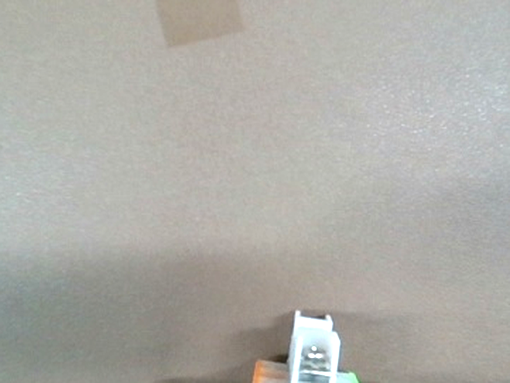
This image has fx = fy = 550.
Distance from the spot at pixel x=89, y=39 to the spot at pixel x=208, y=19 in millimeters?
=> 35 mm.
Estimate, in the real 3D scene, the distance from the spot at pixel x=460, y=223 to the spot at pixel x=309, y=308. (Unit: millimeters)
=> 52 mm.
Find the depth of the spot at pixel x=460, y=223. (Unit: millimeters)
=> 160 mm.
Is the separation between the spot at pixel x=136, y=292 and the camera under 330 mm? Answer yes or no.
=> Yes.
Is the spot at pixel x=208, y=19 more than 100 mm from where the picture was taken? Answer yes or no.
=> Yes.
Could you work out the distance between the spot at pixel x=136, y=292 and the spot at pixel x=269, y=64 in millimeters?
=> 78 mm.
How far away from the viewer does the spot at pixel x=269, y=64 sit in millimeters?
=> 163 mm.
